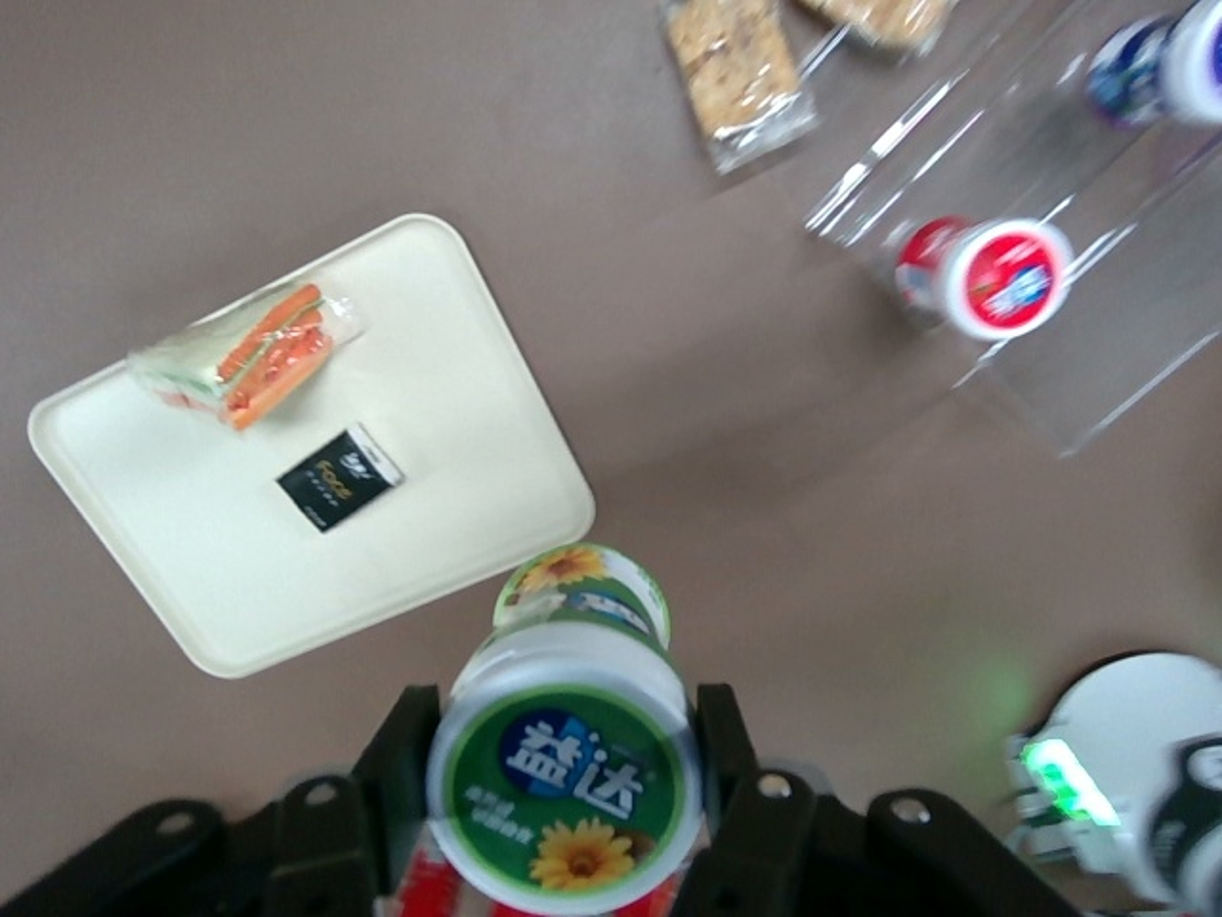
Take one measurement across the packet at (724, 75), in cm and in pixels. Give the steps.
Physical size ≈ 6.2 cm
Edges: (687, 89), (789, 51)
Size in the image = √((789 - 687)² + (89 - 51)²) = 109 px
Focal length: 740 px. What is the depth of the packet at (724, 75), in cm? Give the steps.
Distance from the camera = focal length · physical size / size in the image = 740 · 6.2 / 109 = 42.1 cm
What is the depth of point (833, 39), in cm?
45.5
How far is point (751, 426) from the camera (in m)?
0.547
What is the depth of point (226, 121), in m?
0.491
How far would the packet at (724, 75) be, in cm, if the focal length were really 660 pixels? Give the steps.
Distance from the camera = focal length · physical size / size in the image = 660 · 6.2 / 109 = 37.5 cm
